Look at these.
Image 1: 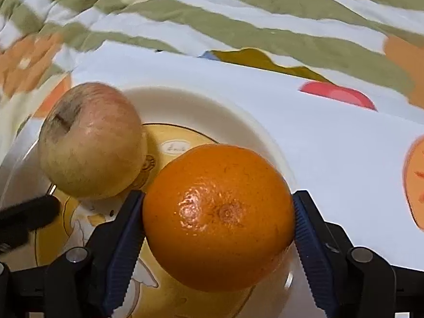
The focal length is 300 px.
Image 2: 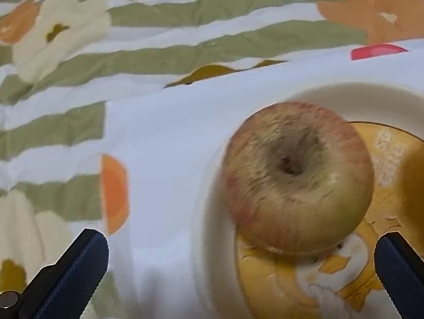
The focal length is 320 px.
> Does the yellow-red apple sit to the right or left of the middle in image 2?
Right.
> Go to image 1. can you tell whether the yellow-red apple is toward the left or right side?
Left.
